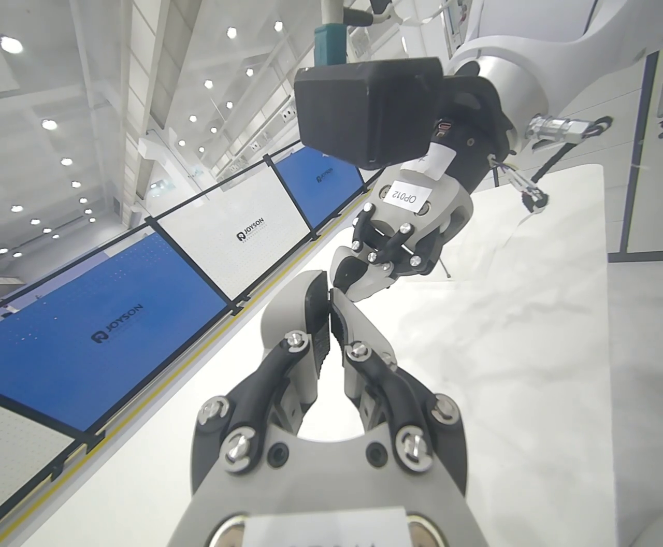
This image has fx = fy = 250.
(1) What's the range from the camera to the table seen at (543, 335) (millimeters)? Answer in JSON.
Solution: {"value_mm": 214}
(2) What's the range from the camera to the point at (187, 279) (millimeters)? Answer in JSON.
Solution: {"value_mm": 2384}
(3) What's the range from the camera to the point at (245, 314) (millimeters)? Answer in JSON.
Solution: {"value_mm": 2485}
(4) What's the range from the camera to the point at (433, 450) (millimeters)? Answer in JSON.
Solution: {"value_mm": 62}
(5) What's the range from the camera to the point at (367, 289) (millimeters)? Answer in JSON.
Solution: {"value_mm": 198}
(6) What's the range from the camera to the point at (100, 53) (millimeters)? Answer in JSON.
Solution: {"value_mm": 2888}
